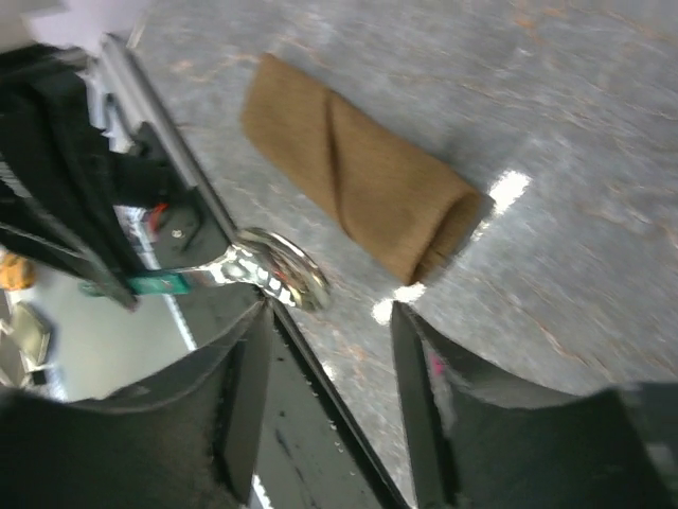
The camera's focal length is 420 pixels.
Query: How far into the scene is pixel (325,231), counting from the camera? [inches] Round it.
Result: I'd estimate 15 in.
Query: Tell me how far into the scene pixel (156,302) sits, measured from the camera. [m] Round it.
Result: 0.53 m or so.
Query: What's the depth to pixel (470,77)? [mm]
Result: It's about 299 mm away.
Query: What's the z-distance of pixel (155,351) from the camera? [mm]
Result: Depth: 528 mm.
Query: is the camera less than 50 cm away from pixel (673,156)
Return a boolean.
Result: True
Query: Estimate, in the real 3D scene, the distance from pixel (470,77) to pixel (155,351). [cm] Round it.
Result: Straight line: 47 cm.
